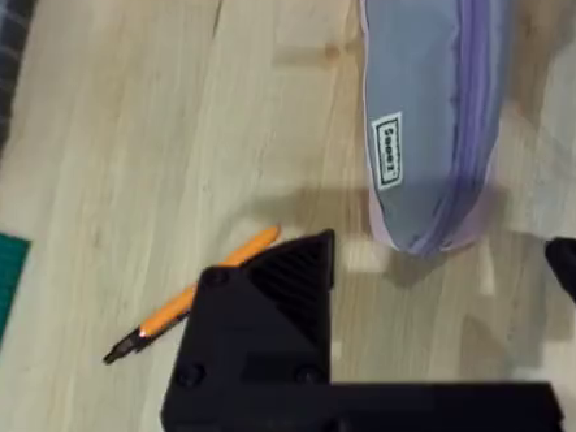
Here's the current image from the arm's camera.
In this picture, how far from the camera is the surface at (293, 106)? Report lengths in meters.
Its depth is about 0.33 m.
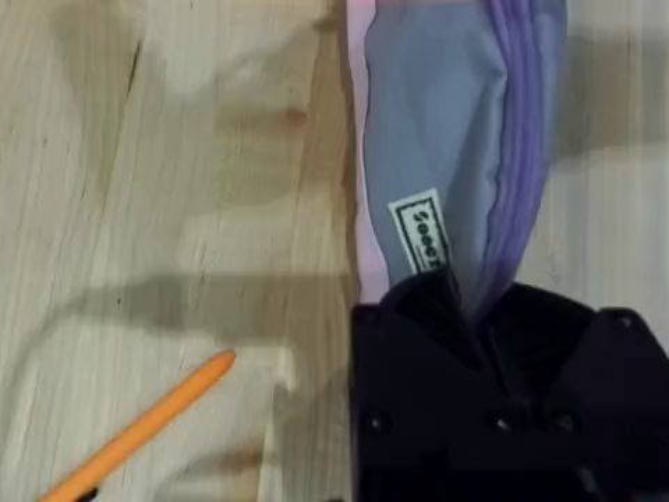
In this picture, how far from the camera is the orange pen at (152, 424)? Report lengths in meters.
Its depth is about 0.23 m.
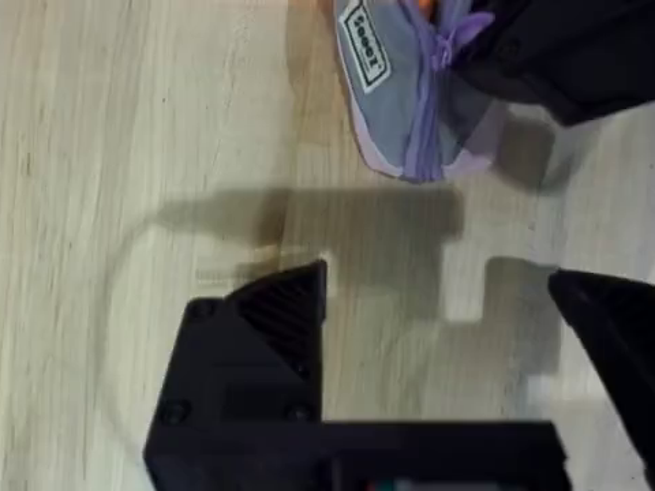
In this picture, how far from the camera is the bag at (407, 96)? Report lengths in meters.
Its depth is about 0.24 m.
